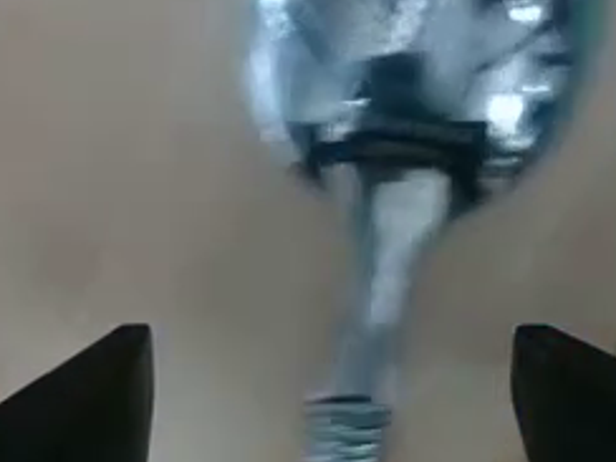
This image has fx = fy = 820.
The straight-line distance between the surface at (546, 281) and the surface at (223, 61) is 5.0 centimeters.
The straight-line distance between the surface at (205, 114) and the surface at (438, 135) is 3.0 centimeters.
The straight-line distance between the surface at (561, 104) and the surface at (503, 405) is 4.1 centimeters.
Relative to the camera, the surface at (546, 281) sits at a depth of 10.8 centimeters.
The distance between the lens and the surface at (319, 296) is 11.0 centimeters.
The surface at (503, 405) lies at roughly 11.2 centimeters from the camera.
